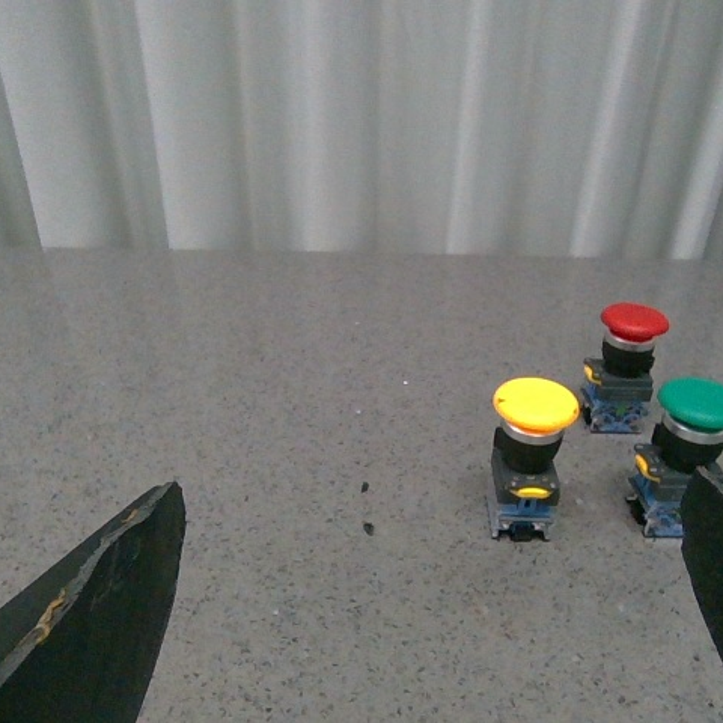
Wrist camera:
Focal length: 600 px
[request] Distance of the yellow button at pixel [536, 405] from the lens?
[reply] Approx. 27.3 centimeters.
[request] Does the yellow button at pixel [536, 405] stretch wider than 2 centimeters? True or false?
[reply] True.
